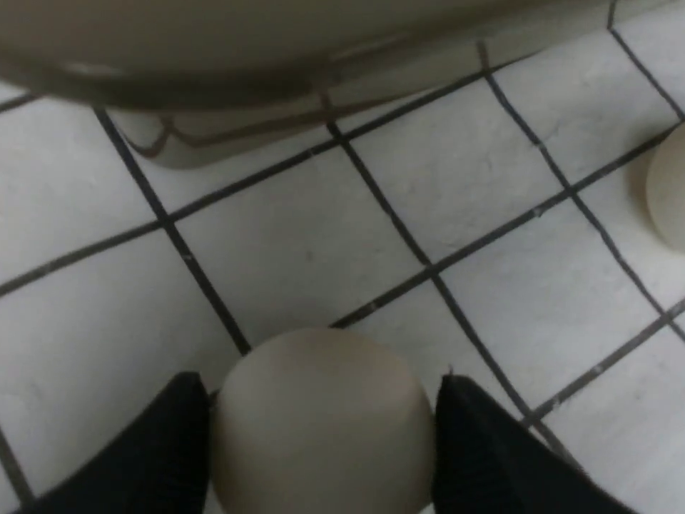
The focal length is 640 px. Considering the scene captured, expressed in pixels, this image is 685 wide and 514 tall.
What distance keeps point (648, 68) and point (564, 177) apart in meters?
0.053

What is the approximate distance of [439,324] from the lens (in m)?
0.151

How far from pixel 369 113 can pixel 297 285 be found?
0.171 ft

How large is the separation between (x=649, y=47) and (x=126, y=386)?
18.0cm

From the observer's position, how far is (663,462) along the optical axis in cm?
15.3

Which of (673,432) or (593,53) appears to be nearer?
(673,432)

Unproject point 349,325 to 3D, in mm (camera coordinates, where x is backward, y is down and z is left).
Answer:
(-145, 16, -2)

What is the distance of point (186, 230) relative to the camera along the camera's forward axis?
0.143 m

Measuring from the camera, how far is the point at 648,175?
0.172 meters

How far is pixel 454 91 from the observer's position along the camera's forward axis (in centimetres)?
17.8

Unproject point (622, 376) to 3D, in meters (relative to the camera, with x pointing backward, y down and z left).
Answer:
(-0.159, 0.029, -0.067)

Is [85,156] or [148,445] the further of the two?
[85,156]

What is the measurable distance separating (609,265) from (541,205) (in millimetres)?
23

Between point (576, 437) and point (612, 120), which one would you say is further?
point (612, 120)

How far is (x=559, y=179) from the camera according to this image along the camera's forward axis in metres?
0.176

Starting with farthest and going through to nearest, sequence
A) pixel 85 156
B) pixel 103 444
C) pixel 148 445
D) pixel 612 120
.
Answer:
pixel 612 120 → pixel 85 156 → pixel 103 444 → pixel 148 445

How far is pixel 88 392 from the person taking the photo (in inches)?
4.92

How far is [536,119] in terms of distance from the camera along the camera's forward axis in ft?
0.597

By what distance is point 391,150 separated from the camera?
0.165m

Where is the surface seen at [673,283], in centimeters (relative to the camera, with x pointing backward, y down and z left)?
(-17.3, 0.7, -8.6)

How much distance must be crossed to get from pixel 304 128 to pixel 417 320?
5.5cm

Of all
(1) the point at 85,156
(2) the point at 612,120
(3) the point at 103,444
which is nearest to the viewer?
(3) the point at 103,444

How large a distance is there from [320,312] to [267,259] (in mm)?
17
